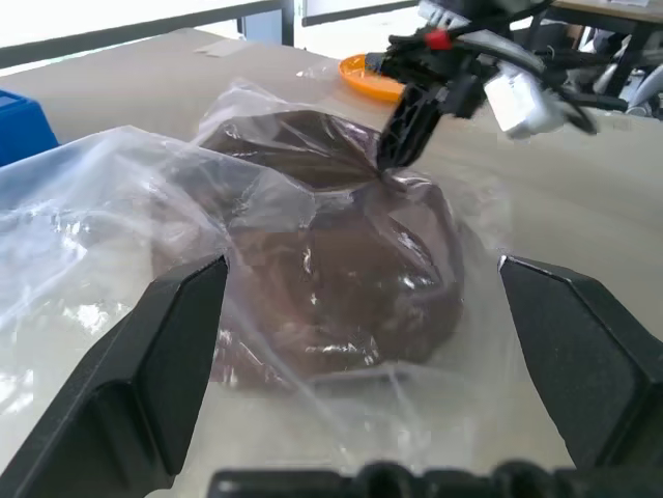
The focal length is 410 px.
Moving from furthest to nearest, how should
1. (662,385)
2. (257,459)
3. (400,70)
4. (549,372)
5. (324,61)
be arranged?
1. (324,61)
2. (400,70)
3. (257,459)
4. (549,372)
5. (662,385)

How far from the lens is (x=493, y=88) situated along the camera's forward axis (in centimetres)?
21.3

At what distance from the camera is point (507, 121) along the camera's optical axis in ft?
0.687

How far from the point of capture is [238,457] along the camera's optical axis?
153 mm

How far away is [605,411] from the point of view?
66 mm

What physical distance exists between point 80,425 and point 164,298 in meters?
0.024

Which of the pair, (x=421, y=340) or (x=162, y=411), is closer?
(x=162, y=411)

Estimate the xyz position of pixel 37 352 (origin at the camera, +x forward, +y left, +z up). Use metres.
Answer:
(0.166, 0.122, -0.042)

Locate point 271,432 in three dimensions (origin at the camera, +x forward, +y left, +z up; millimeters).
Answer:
(161, 24, -72)

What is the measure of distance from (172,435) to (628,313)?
0.082 meters

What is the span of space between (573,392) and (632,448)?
12 mm

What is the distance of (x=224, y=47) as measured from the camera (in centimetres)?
68.1

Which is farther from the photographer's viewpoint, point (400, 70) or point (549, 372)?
point (400, 70)

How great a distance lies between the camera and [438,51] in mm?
221

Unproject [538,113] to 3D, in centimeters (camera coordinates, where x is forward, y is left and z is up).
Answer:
(19.6, -10.0, 6.7)

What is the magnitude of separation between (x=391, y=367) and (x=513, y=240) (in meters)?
0.152

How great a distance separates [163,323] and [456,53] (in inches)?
8.41

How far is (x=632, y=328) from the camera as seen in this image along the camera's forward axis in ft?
0.220

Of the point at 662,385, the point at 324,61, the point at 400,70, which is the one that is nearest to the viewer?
the point at 662,385

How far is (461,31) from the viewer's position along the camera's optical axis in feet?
0.703

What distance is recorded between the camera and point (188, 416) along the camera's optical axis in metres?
0.074
